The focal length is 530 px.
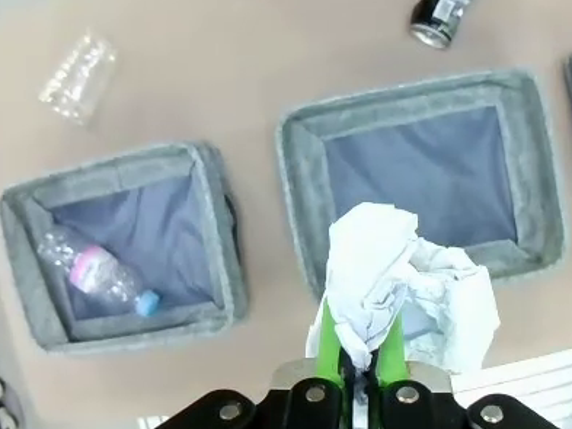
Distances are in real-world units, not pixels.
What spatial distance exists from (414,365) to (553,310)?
1.814ft

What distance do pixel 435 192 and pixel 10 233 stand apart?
0.529m

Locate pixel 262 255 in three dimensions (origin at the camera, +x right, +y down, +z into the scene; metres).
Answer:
(-0.028, 0.049, 0.639)

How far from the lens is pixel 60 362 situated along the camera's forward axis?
703 mm

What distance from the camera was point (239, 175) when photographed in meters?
0.638

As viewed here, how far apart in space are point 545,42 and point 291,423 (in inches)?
23.92

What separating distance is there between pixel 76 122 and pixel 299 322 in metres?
0.394

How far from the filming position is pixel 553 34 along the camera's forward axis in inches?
21.95

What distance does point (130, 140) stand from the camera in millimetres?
660

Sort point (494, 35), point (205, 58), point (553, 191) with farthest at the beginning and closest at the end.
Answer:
point (205, 58)
point (494, 35)
point (553, 191)

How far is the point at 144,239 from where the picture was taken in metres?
0.658

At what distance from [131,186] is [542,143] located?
0.492 meters

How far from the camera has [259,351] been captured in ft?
2.124

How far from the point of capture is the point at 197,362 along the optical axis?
26.12 inches

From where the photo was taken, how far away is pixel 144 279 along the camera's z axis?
662 millimetres

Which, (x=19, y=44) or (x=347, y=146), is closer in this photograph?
(x=347, y=146)

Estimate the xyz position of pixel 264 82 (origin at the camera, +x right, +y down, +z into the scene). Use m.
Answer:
(-0.028, -0.159, 0.625)

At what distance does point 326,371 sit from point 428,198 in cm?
50.2

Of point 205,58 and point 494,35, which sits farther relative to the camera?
point 205,58

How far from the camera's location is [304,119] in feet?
1.948

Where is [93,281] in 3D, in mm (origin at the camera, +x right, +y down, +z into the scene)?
(-238, 83, 623)

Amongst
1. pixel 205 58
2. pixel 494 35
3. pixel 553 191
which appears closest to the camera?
pixel 553 191

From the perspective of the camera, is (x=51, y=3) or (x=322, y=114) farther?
(x=51, y=3)
